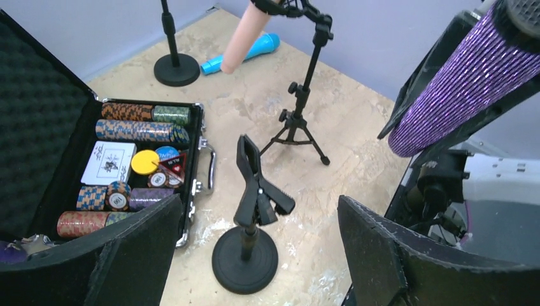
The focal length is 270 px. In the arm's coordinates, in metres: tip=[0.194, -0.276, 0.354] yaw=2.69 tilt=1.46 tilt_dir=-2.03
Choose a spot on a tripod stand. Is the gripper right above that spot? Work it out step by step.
Tripod stand: pixel (299, 108)
Going straight down, the gripper lands at: (242, 298)
Error right in the image ≈ 0.079 m
Error up in the image ≈ 0.291 m
Image right, in the arm's axes = (cos(yaw), sin(yaw)) = (cos(2.69), sin(2.69)) = (-0.900, 0.436)
Image up, in the arm's axes = (-sin(yaw), cos(yaw)) = (-0.436, -0.900)
Move = error right * image right + error up * image up = 0.079 * (-0.900, 0.436) + 0.291 * (-0.436, -0.900) = (-0.198, -0.227) m
Target = tip + move = (0.194, -0.276) + (-0.198, -0.227) = (-0.004, -0.503) m
Distance to move = sqrt((-0.198)^2 + (-0.227)^2) = 0.301 m
Lined up (within 0.02 m)? 0.301 >= 0.02, so no
